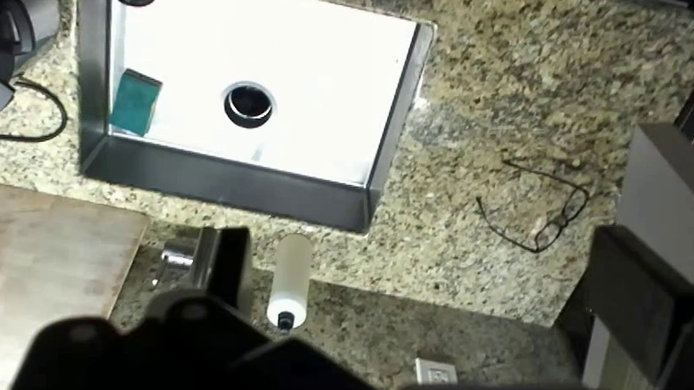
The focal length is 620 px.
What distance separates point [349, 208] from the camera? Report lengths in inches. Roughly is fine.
46 inches

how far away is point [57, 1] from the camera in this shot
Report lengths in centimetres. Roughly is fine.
86 centimetres

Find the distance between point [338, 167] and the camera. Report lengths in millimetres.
1219 millimetres

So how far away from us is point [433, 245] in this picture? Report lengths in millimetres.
1126 millimetres

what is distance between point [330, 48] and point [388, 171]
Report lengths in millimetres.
238 millimetres

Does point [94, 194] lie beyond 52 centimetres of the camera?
yes

